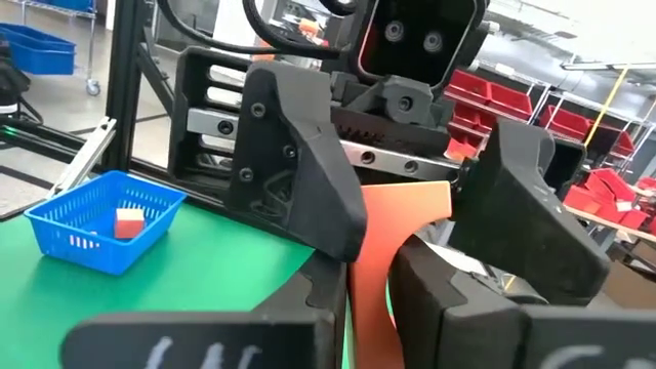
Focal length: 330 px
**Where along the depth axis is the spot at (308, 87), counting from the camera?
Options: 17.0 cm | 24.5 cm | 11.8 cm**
11.8 cm

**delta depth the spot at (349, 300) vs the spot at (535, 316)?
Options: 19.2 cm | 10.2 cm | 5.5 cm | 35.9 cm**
5.5 cm

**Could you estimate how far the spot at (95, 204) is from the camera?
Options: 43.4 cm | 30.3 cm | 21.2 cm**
43.4 cm

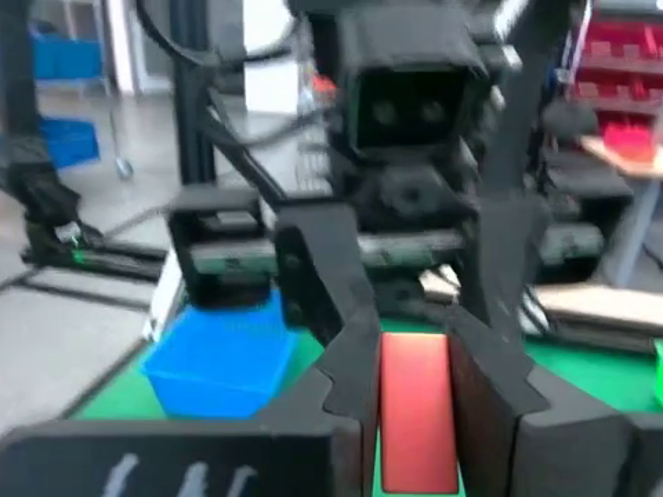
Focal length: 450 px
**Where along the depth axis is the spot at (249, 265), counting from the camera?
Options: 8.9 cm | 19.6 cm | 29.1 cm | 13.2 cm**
19.6 cm

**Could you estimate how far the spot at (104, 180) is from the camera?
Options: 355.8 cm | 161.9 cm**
355.8 cm

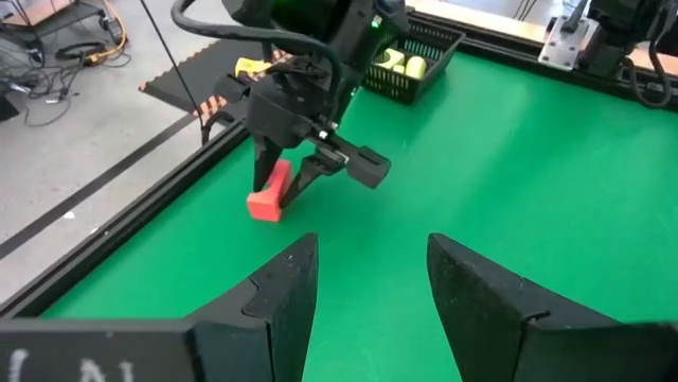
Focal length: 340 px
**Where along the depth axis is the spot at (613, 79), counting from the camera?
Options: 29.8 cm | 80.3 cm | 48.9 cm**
48.9 cm

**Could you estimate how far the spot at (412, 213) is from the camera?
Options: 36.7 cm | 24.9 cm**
36.7 cm

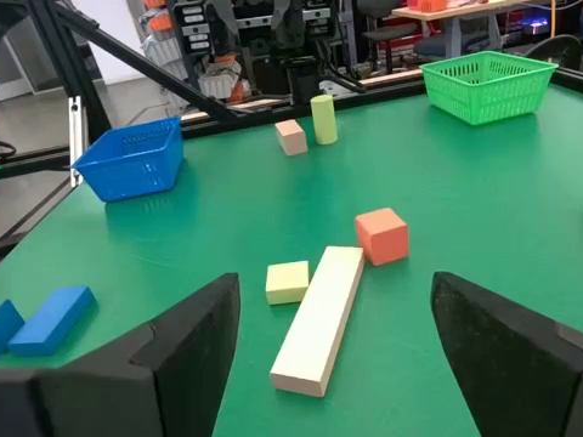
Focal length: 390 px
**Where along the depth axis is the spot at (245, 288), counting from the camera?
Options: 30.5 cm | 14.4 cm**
30.5 cm

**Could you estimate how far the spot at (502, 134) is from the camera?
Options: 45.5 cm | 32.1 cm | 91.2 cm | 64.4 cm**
45.5 cm

